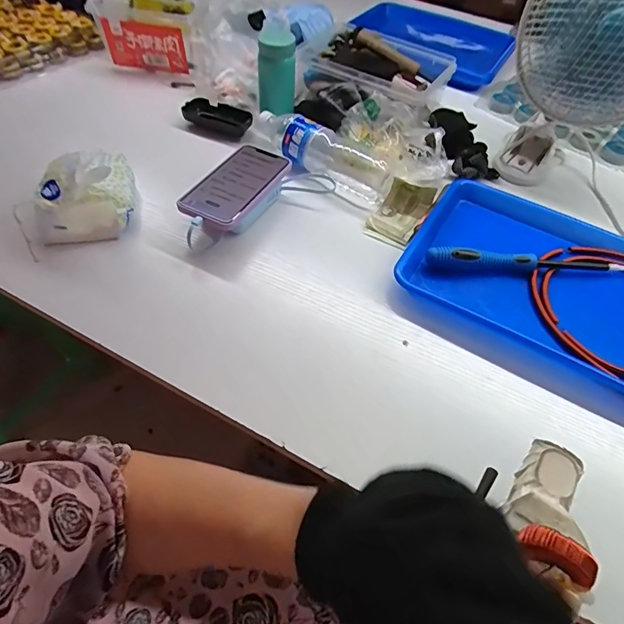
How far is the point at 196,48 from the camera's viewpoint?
869 millimetres

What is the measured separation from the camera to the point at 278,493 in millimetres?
270

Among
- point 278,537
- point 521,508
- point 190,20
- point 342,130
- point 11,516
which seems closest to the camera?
point 11,516

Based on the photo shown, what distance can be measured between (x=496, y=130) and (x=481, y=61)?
0.440 m

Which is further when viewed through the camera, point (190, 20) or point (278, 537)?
point (190, 20)

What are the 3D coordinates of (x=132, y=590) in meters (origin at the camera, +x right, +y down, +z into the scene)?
(-0.188, 0.292, 0.455)

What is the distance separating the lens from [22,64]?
757mm

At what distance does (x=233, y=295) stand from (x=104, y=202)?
0.609 feet

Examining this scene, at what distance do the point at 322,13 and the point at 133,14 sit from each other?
1.241 ft

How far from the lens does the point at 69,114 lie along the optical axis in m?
0.884

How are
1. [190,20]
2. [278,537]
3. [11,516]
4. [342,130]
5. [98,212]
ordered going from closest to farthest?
[11,516], [278,537], [98,212], [342,130], [190,20]

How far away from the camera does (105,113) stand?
0.947 meters

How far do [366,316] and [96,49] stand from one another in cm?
84.1

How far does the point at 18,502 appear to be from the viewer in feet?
0.722

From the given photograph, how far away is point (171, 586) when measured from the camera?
457mm

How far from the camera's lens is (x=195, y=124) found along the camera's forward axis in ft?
2.428

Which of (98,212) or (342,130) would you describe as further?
(342,130)

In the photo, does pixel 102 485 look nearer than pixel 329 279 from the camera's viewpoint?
Yes

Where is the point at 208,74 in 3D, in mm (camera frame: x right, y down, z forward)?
(-183, -420, 766)

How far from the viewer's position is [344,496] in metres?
0.241

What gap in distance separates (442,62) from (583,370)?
0.611 meters

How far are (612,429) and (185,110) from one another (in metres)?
0.732

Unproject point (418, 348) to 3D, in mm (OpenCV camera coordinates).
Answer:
(117, 40, 476)
